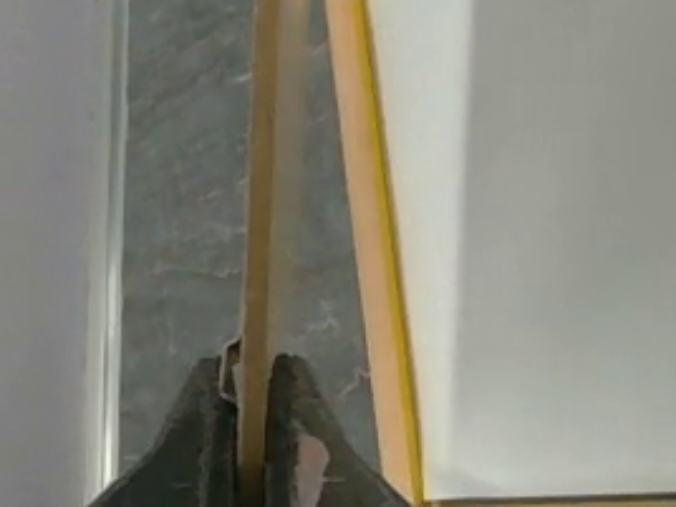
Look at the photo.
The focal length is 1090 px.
Prompt: How far away from the viewer does the point at column 220, row 119 sit? Tell me briefly.
Response: Somewhere near 57 cm.

Prompt: Find the distance between the point at column 571, row 187 and the point at column 220, row 119. Tell me briefly.
Response: Roughly 20 cm in a straight line.

Prompt: What is the distance between the point at column 170, row 293 and the point at column 321, row 425, measured point to point? Tell me briefly.
Response: Roughly 48 cm in a straight line.

Prompt: The point at column 609, row 278 closer than 90 cm to the lens? Return a boolean.
Response: true

